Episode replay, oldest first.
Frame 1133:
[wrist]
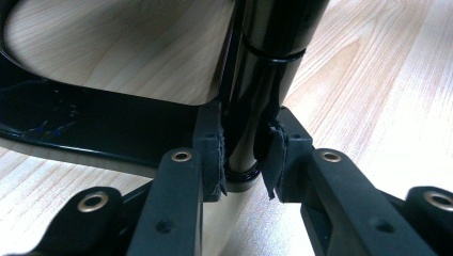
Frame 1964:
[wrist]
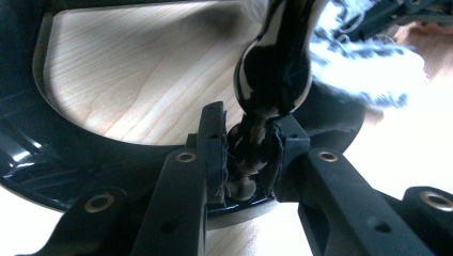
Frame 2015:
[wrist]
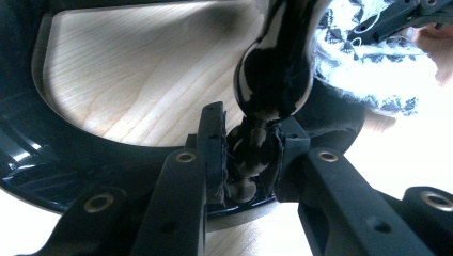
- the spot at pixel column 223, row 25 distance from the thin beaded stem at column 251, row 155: 15.4cm
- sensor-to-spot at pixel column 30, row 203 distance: 9.3cm
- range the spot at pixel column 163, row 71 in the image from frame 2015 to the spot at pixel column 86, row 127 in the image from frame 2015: 6.2cm
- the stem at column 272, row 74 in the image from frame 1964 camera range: 6.4cm
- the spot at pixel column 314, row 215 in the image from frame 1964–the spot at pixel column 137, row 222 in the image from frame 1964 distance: 5.3cm
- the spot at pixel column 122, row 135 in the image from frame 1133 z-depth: 10.5cm
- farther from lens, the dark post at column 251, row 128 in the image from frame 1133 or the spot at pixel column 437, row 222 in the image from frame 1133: the dark post at column 251, row 128 in the image from frame 1133
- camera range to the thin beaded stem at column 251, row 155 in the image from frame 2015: 8.6cm
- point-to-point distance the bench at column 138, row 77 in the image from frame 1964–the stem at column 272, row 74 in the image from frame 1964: 12.3cm
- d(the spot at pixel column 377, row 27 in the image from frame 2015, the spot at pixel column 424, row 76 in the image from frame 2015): 4.0cm
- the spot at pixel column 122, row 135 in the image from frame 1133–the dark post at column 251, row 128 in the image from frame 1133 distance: 6.0cm
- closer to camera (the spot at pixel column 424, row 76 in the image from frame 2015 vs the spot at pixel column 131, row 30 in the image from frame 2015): the spot at pixel column 424, row 76 in the image from frame 2015
